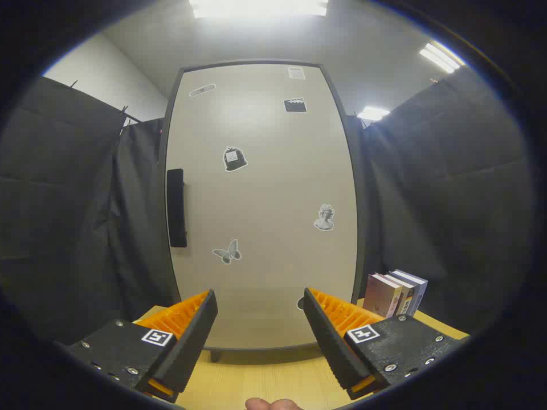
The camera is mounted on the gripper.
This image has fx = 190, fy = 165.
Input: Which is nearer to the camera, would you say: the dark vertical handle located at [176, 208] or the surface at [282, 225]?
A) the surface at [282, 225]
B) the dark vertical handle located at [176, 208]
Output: B)
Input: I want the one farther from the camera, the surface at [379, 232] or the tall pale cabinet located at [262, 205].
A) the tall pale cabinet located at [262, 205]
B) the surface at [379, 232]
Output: B)
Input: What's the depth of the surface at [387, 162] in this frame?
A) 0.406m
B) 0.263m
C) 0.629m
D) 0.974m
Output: D)
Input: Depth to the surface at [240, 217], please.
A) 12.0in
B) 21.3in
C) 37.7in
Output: A)
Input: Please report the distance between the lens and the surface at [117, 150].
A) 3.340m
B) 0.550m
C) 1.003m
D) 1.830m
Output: C)
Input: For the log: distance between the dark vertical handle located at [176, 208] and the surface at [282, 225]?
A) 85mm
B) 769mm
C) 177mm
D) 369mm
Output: C)
